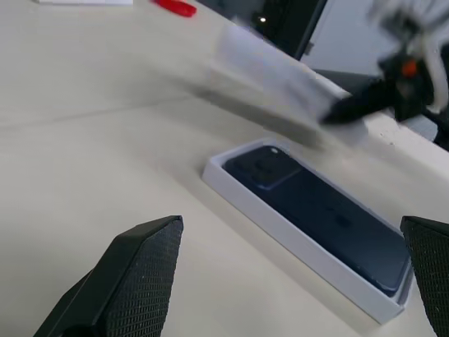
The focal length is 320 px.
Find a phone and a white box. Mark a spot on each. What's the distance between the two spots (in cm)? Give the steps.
Phone: at (344, 229), depth ≈ 23.7 cm
White box: at (382, 307), depth ≈ 20.3 cm
Difference across the image ≈ 5.0 cm
Depth difference = 23.7 − 20.3 = 3.4 cm
Total distance = √(difference across the image² + depth difference²) = √(5.0² + 3.4²) = 6.0 cm
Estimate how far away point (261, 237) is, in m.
0.230
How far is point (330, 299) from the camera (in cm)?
21.1
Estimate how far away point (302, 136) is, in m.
0.402
